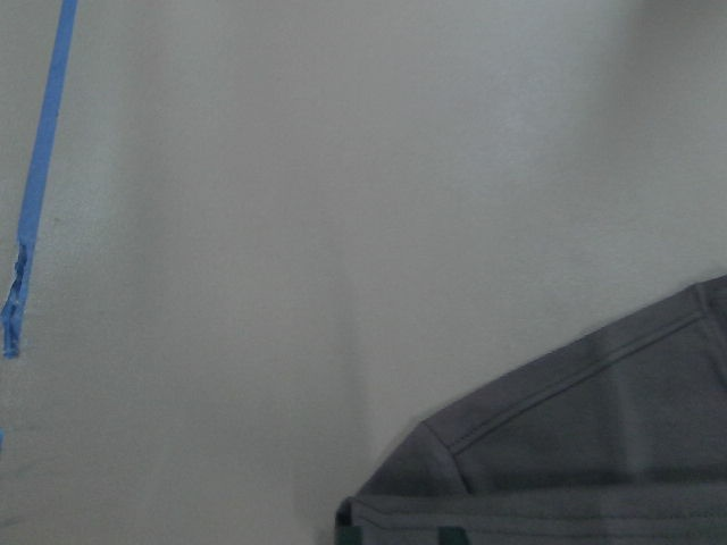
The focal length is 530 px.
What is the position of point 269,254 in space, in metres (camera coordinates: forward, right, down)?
(0.249, -0.044, -0.010)

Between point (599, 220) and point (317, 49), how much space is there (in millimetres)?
175

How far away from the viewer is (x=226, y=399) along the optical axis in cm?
22.5

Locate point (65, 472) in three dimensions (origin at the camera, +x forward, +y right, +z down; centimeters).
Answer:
(21.5, -12.2, 8.0)

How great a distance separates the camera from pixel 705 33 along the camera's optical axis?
0.963 feet

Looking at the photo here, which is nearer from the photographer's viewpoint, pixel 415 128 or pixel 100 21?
pixel 415 128

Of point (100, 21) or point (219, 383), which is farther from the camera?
point (100, 21)

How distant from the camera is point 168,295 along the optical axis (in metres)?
0.242

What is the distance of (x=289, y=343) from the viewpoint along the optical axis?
9.18 inches

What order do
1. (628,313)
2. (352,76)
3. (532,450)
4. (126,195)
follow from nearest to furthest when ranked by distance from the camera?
(532,450) < (628,313) < (126,195) < (352,76)

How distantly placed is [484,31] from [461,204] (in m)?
0.112

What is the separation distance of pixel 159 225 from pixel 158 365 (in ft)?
0.225

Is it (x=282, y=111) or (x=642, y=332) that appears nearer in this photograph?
(x=642, y=332)

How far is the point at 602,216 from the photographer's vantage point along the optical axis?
0.830 feet

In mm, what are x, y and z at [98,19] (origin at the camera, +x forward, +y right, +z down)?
(305, -154, -148)

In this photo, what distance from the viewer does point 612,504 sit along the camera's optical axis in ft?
0.671

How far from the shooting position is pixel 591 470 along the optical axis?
211mm

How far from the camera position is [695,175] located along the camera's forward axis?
0.259 metres

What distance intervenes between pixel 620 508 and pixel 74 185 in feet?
0.937

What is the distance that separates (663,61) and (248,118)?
0.745 ft

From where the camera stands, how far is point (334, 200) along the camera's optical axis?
259mm

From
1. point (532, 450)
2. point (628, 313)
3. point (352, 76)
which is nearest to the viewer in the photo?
point (532, 450)

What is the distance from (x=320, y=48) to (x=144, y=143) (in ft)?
0.357
